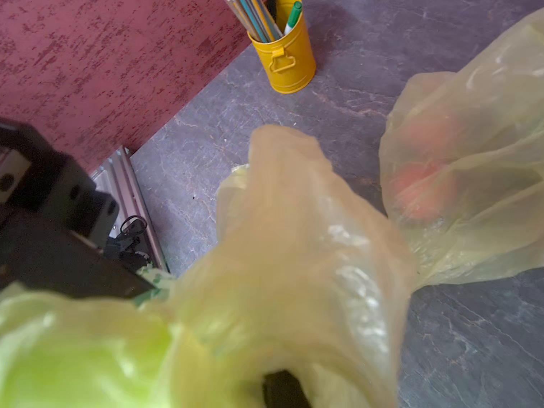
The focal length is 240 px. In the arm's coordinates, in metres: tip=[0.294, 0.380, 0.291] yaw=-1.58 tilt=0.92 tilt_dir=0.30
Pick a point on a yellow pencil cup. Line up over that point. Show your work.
Yellow pencil cup: pixel (286, 56)
Spot straight below the gripper: (334, 305)
Error right in the picture ≈ -0.025 m
Error up in the picture ≈ 0.339 m
Picture right, in the arm's axes = (cos(yaw), sin(yaw)) = (cos(-1.58), sin(-1.58)) = (-0.009, -1.000)
Picture up, in the arm's axes = (-sin(yaw), cos(yaw)) = (1.000, -0.009)
Move = error right × picture right + error up × picture up = -0.025 × (-0.009, -1.000) + 0.339 × (1.000, -0.009) = (0.339, 0.022) m
Goal = tip + move = (0.294, 0.380) + (0.339, 0.022) = (0.633, 0.402) m
Length of the move = √(0.339² + 0.022²) = 0.340 m
Lined up before moving (within 0.02 m)? 0.340 ≥ 0.02, so no
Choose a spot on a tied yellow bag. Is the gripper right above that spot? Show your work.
Tied yellow bag: pixel (492, 151)
Spot straight below the gripper: (334, 305)
Error right in the picture ≈ 0.149 m
Error up in the picture ≈ 0.110 m
Picture right, in the arm's axes = (cos(yaw), sin(yaw)) = (cos(-1.58), sin(-1.58)) = (-0.009, -1.000)
Picture up, in the arm's axes = (-sin(yaw), cos(yaw)) = (1.000, -0.009)
Move = error right × picture right + error up × picture up = 0.149 × (-0.009, -1.000) + 0.110 × (1.000, -0.009) = (0.109, -0.150) m
Goal = tip + move = (0.294, 0.380) + (0.109, -0.150) = (0.403, 0.230) m
Length of the move = √(0.109² + (-0.150)²) = 0.185 m
Lined up (within 0.02 m)? 0.185 ≥ 0.02, so no
